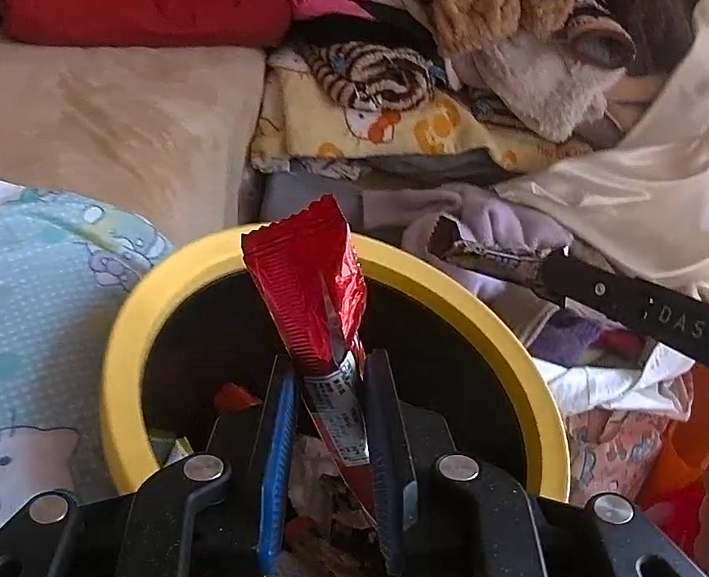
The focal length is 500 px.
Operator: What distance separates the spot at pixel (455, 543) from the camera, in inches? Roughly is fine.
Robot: I'd estimate 3 inches.
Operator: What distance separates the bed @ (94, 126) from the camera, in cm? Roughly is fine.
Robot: About 47 centimeters from the camera.
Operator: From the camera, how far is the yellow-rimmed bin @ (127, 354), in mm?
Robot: Looks like 222 millimeters.
